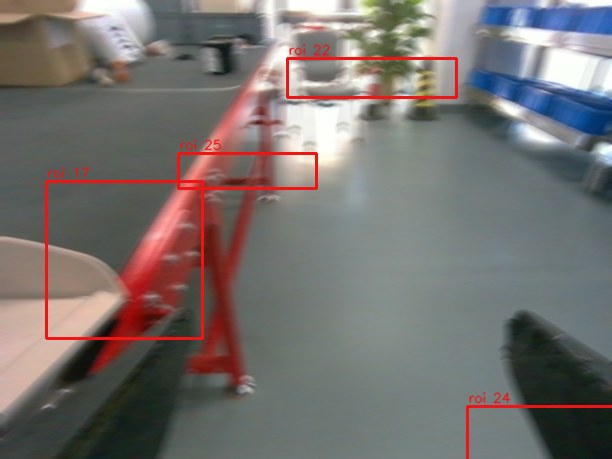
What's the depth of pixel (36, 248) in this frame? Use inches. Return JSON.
{"result_in": 11.8}
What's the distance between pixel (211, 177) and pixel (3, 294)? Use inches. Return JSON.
{"result_in": 21.3}
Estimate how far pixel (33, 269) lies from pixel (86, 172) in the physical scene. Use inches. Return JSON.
{"result_in": 21.8}
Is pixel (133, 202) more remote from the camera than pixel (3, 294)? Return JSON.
{"result": true}
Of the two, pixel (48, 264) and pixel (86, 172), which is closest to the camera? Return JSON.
{"result": "pixel (48, 264)"}
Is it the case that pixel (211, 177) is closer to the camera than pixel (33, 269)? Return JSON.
{"result": false}
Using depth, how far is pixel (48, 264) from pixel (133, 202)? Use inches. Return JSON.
{"result_in": 15.0}
